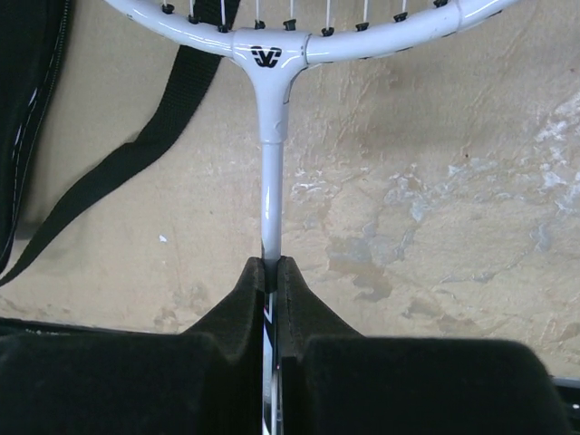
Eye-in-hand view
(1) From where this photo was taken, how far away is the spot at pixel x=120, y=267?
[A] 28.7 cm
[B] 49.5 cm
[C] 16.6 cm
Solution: A
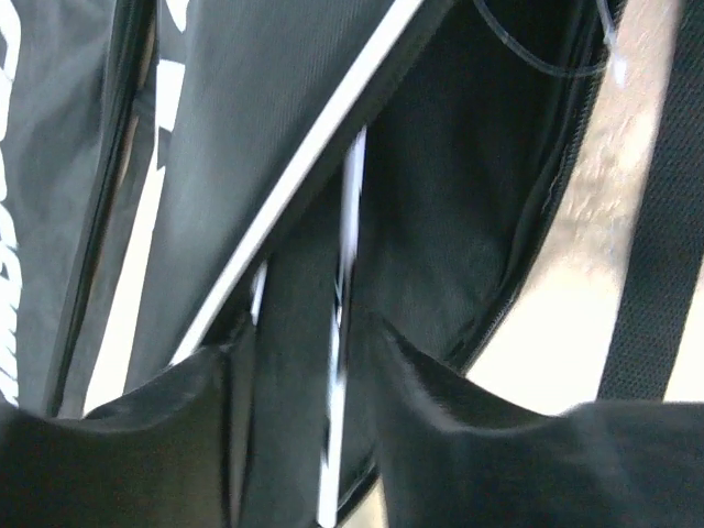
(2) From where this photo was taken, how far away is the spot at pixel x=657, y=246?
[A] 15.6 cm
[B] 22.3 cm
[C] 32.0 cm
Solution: A
